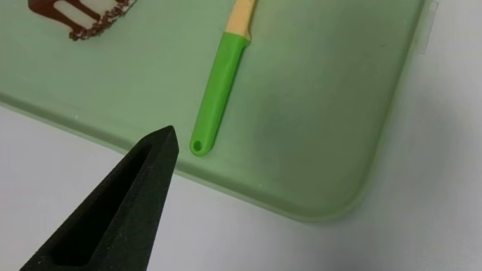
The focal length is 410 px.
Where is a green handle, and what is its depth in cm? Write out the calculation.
Location: (232, 42)
Edge pixels: (195, 155), (237, 35)
Apparent size = √((237 − 195)² + (155 − 35)²) = 127 px
Physical size ≈ 7.7 cm
Distance = focal length × physical size ÷ apparent size = 410 × 7.7 ÷ 127 = 24.9 cm
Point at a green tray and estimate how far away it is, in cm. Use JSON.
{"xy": [111, 86], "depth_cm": 28.6}
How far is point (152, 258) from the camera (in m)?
0.266
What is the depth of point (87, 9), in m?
0.270
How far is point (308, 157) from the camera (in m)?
0.242
